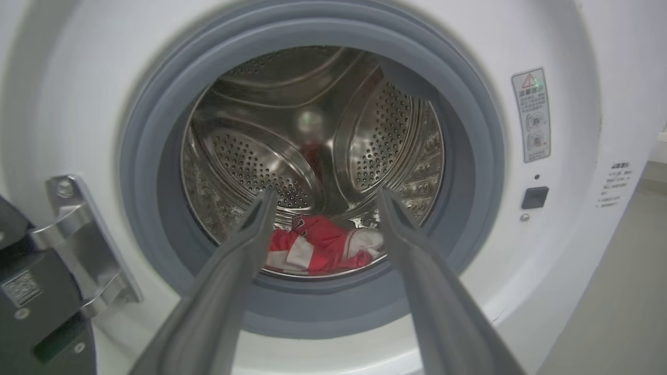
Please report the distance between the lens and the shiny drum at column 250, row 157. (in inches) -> approximately 24.0 in
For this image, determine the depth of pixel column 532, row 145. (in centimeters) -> approximately 21.9 cm
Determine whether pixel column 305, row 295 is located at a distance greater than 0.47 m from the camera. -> no
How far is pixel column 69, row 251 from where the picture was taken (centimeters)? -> approximately 20.8 cm
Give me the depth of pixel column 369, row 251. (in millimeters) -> approximately 398 mm
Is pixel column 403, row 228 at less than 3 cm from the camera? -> no
